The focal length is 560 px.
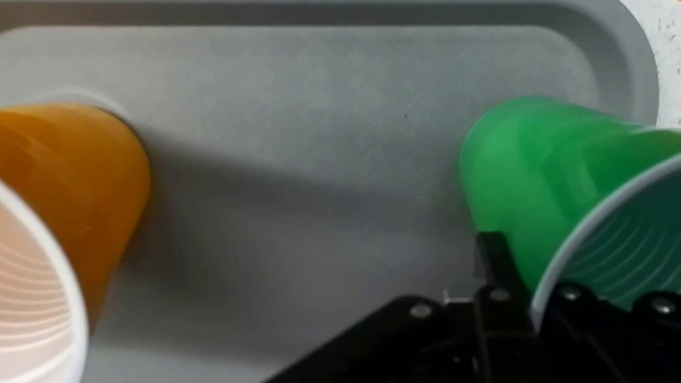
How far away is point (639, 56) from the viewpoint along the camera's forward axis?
0.746ft

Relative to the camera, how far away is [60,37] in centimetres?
23.0

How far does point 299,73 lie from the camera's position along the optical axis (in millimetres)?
237

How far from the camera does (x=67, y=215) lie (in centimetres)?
14.2

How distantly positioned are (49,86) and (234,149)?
7.3cm

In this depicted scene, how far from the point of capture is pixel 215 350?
27.5 centimetres

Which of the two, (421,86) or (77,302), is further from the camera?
(421,86)

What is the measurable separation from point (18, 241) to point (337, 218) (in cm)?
12.5

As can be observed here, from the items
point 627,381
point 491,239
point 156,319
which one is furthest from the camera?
point 156,319

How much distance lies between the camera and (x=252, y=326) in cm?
27.1

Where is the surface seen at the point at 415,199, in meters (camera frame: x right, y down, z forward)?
(0.034, 0.004, 0.256)

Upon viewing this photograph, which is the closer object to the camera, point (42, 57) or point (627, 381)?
point (627, 381)

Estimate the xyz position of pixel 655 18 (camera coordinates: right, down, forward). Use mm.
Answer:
(138, -76, 238)

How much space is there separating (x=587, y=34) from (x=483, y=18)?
0.046 metres

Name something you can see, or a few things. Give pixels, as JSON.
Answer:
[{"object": "green cup", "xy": [658, 223]}]

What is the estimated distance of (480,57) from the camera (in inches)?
9.34

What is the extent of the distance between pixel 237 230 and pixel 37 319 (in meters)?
0.084

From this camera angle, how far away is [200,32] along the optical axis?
0.758 ft
